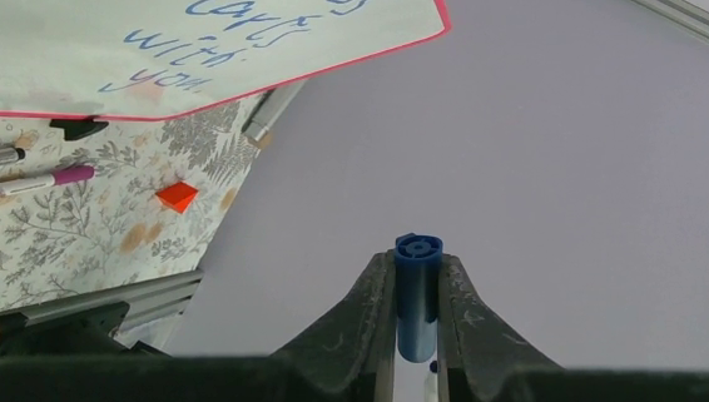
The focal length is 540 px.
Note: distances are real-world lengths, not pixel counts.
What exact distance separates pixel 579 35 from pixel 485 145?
0.237 metres

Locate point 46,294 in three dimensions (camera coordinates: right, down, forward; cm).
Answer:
(-28.7, 8.7, 54.8)

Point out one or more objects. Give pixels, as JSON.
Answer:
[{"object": "blue cap", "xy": [416, 297]}]

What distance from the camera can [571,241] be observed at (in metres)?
0.819

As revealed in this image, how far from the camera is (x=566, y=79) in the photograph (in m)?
0.825

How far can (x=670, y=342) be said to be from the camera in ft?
2.586

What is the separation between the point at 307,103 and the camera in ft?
2.927

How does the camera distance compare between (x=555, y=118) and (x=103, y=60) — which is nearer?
(x=103, y=60)

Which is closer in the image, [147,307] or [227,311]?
[147,307]

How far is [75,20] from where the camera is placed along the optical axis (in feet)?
0.774

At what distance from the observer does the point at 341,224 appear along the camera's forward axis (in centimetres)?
88.2

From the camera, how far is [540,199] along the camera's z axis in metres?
0.830

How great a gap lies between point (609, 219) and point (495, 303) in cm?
22.3

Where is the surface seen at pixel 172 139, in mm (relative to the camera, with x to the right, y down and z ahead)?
(-194, -67, 605)

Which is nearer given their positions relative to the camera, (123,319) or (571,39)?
(123,319)

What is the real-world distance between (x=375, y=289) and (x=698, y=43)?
917mm

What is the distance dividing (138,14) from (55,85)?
0.110m

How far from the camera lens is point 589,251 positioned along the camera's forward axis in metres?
0.814
